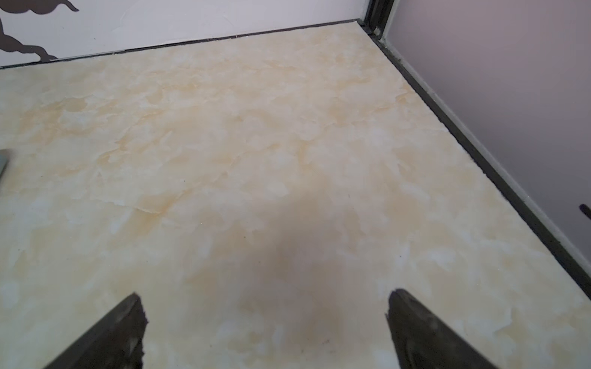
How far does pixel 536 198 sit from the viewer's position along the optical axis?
312mm

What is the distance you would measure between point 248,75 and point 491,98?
30.2 cm

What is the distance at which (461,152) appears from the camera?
286 millimetres

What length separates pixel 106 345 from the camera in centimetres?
7.3

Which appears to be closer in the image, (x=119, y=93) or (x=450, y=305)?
(x=450, y=305)

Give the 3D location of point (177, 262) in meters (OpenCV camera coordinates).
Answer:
(-0.097, 0.059, 0.202)

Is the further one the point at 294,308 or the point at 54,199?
the point at 54,199

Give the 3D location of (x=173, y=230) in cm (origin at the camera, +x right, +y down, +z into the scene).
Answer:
(-10.8, 3.8, 21.4)

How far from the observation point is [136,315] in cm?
8.8

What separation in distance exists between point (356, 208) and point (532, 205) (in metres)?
0.217

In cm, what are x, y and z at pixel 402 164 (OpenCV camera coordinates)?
(10.7, -2.1, 27.2)

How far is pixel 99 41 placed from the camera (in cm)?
35.5

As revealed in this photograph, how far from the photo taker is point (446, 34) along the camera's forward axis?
0.363 meters

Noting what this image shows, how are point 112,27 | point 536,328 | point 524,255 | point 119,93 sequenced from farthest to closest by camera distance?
point 112,27
point 119,93
point 524,255
point 536,328

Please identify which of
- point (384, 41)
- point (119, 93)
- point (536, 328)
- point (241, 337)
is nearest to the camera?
point (241, 337)

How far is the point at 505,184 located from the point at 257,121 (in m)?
0.294

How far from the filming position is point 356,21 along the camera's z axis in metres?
0.457

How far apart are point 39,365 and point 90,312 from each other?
0.121 feet

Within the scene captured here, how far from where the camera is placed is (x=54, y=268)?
0.189 meters

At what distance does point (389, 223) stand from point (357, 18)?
0.396 meters

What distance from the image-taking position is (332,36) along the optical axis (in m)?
0.394

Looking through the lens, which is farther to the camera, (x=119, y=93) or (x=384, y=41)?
(x=384, y=41)

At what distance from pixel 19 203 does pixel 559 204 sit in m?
0.535
